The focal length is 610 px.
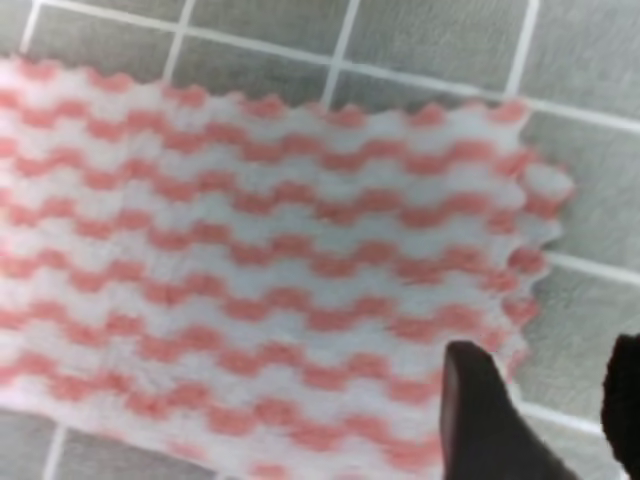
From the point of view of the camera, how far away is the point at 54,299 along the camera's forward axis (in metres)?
0.173

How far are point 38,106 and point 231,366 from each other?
9.8cm

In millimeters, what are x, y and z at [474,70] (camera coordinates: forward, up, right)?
(168, 51, 46)

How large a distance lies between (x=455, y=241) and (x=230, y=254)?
0.061 metres

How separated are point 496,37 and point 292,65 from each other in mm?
57

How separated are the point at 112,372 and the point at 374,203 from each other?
0.085 meters

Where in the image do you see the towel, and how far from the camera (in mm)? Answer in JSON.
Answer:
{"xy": [250, 260], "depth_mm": 166}

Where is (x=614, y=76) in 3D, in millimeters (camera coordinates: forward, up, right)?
(163, 48, 82)

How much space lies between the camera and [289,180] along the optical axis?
169mm

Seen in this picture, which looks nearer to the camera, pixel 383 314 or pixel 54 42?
pixel 383 314

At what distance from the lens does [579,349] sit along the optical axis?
0.513ft

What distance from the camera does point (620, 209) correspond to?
0.159 metres

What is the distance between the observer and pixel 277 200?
0.168m

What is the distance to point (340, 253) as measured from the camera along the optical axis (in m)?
0.163

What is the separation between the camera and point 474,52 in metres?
0.169

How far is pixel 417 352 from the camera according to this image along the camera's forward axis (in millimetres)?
157
